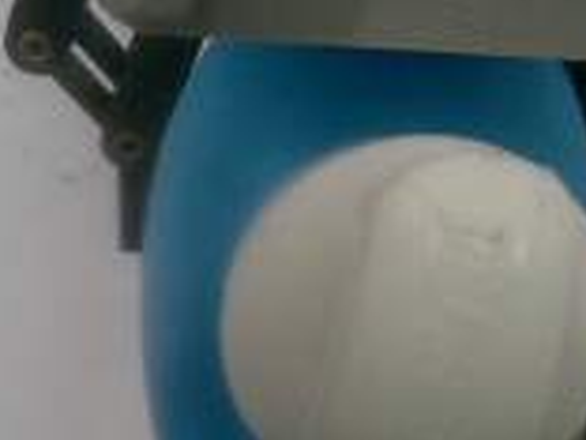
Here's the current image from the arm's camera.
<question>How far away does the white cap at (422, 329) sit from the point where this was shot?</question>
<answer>2.7 in</answer>
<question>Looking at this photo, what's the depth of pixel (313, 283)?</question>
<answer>2.8 in</answer>
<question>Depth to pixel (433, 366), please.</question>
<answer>2.8 in</answer>
